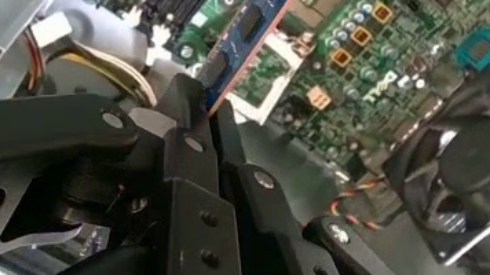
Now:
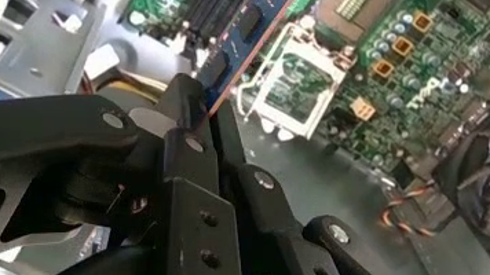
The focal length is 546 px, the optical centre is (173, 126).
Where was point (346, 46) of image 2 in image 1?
[304, 32]
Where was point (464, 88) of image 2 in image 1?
[420, 84]
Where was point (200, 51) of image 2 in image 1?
[156, 27]
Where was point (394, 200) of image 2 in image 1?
[344, 191]
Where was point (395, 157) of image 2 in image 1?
[349, 150]
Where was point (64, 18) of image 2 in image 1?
out of view
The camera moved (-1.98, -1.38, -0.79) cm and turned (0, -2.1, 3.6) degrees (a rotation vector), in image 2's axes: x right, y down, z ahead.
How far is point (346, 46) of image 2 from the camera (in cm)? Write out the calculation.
Match in image 1: (304, 32)
Lens distortion: small
With the camera's turn undone = (304, 32) rotated by (0, 2.1, -3.6) degrees = (319, 22)
Parallax in x = 319 - 346 = -27 px
Pixels from centre = 319 - 173 = 146 px
Depth = (focal length × move right - pixels from centre × move ahead) / parallax = (546 × (-1.98) - 146 × (-0.79)) / (-27) = (-1081.08 - (-115.34)) / (-27) = -965.74 / (-27) = 35.8 cm
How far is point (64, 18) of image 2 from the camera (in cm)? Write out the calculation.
Match in image 1: out of view, so can't triangulate
Estimated depth ≈ 30.2 cm
